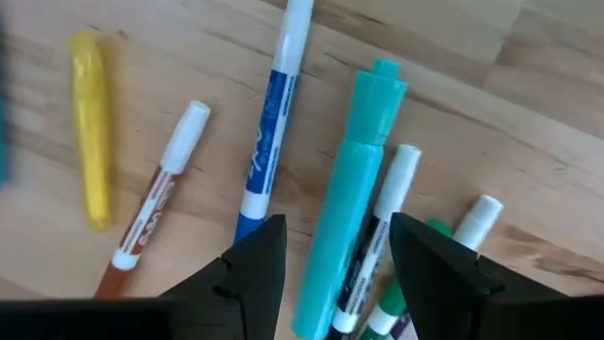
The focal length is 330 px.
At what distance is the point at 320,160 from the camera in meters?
0.14

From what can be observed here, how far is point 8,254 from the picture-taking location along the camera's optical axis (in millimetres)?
179

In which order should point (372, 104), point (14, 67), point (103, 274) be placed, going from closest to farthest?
point (372, 104) < point (14, 67) < point (103, 274)

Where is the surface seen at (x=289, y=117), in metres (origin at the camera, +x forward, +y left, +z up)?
(0.133, 0.005, 0.021)

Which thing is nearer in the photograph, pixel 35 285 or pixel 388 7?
pixel 388 7

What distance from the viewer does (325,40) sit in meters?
0.12

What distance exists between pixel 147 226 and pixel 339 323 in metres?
0.10

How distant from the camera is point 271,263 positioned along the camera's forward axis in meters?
0.08

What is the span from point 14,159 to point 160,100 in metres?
0.08

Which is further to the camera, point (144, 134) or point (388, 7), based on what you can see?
point (144, 134)

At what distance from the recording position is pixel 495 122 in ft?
0.40

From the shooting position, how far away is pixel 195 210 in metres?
0.15

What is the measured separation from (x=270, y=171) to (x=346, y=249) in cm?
4.4

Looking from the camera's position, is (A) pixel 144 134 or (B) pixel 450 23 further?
(A) pixel 144 134

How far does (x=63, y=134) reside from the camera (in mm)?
151

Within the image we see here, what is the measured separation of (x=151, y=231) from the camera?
15.4 centimetres

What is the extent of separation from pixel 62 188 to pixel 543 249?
0.22 metres

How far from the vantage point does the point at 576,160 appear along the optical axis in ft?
0.40

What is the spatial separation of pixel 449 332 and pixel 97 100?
14.6 centimetres

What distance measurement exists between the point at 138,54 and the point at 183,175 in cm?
5.2

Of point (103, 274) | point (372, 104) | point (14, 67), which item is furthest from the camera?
point (103, 274)

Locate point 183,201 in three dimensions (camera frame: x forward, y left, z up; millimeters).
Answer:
(153, 54, -14)

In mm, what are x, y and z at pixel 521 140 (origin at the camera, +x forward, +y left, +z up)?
(123, -83, 11)
